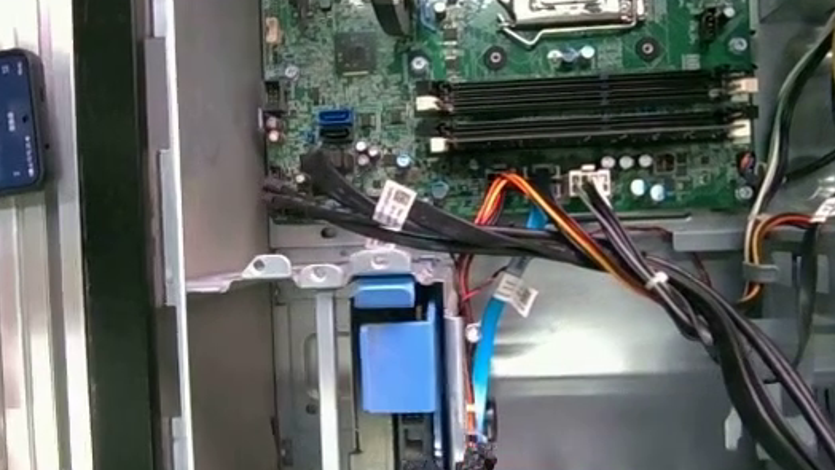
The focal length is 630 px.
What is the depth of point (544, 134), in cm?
28.7
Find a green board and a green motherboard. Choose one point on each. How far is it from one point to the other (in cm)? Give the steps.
Green board: pixel (329, 59), depth: about 32.6 cm
Green motherboard: pixel (628, 99), depth: about 30.4 cm
Difference in the image plane: about 14.9 cm
Depth difference = 32.6 - 30.4 = 2.2 cm
Total distance = sqrt(difference in the image plane^2 + depth difference^2) = sqrt(14.9^2 + 2.2^2) = 15.1 cm
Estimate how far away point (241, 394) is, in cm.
28.7
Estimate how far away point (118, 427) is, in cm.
17.5
